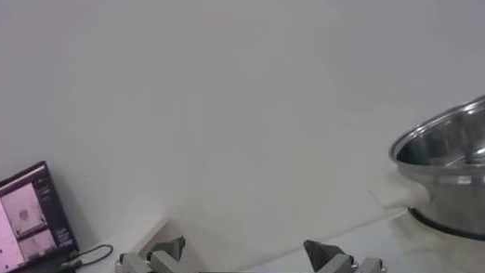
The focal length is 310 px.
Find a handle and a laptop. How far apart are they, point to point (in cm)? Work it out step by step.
Handle: pixel (396, 192), depth ~ 33.6 cm
Laptop: pixel (12, 227), depth ~ 83.0 cm
Offset across the image ~ 79.8 cm
Depth offset = 83.0 - 33.6 = 49.4 cm
Distance = sqrt(offset across the image**2 + depth offset**2) = sqrt(79.8**2 + 49.4**2) = 93.9 cm
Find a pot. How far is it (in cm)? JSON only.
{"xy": [460, 177], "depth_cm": 27.0}
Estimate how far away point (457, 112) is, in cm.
42.8
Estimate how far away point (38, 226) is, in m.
0.809
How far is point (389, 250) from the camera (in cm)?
57.8
